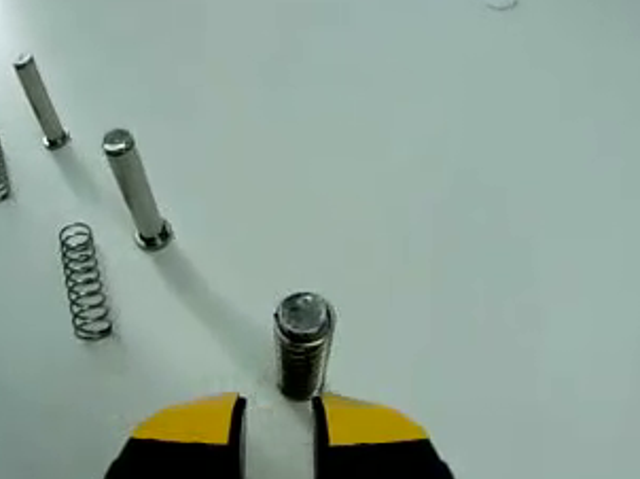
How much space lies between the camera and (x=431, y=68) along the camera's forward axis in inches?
10.89

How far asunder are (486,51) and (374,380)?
0.841 feet

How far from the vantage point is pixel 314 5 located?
32.7cm

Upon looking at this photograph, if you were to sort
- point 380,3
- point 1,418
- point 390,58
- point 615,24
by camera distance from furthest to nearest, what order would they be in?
point 615,24
point 380,3
point 390,58
point 1,418

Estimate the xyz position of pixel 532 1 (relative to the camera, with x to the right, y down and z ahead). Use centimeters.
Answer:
(22.4, -23.3, 37.0)

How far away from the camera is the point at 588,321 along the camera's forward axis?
0.172 meters

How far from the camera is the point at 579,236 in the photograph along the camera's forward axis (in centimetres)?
19.9

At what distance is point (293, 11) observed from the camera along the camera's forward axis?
31.9 cm

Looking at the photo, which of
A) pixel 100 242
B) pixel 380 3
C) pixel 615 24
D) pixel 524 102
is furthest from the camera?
pixel 615 24

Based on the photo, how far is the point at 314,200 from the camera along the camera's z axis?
0.206 metres

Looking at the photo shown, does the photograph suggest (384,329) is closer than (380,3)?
Yes

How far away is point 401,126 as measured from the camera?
0.787ft

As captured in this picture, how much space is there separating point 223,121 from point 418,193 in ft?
0.370

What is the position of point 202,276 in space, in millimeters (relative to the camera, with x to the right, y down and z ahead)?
(-48, 16, 180)

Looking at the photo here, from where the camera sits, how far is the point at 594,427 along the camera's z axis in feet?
0.473

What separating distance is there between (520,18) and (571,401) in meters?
0.333

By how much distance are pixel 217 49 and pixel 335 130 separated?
116 millimetres

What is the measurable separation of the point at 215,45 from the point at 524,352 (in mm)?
269

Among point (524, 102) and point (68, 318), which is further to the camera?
point (524, 102)

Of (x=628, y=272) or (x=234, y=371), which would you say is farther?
(x=628, y=272)

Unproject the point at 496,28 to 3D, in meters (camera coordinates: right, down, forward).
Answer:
(0.152, -0.170, 0.322)

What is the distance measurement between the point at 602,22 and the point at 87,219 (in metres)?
0.496

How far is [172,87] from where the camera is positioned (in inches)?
10.03
